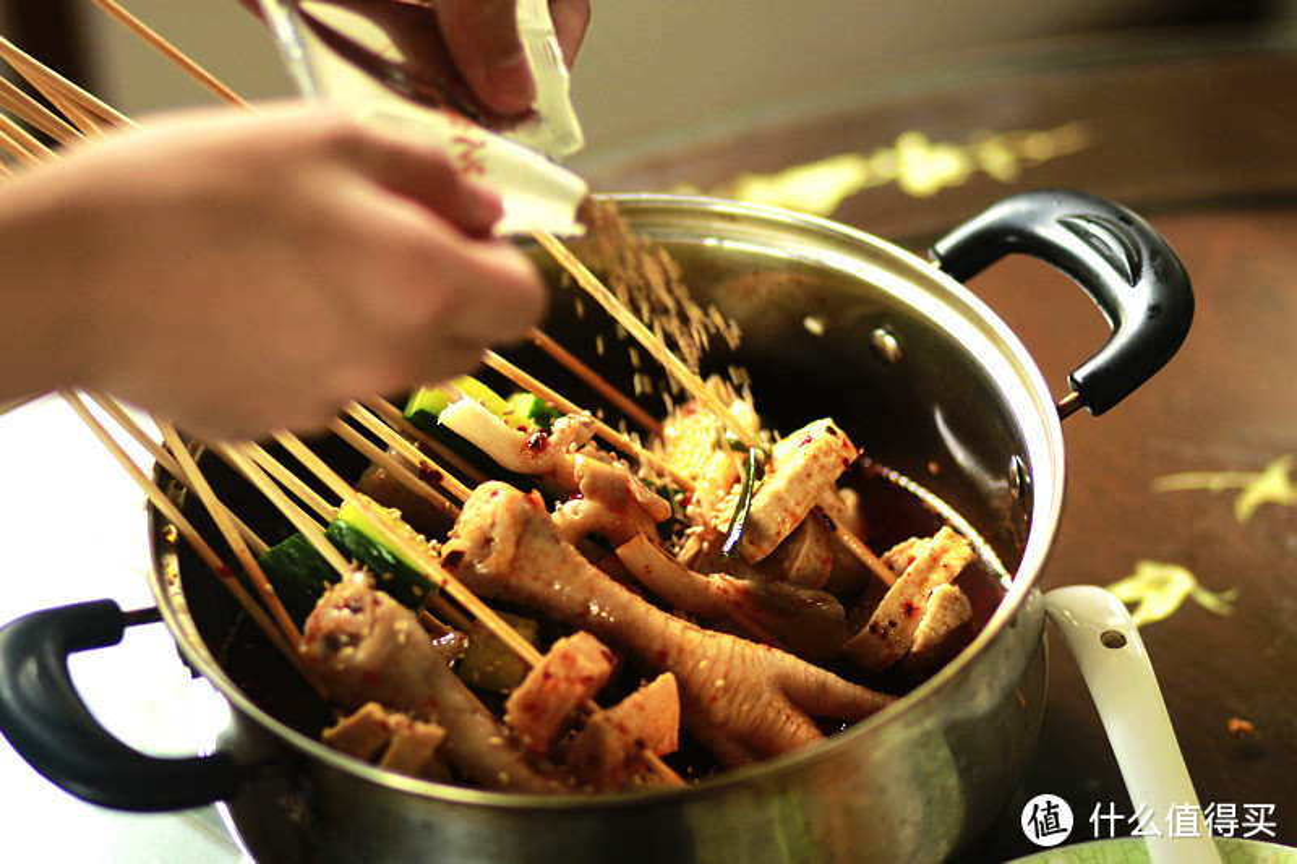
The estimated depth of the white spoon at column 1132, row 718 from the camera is 18.7 inches.
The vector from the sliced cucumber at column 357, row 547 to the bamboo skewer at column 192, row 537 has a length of 1.7 inches.
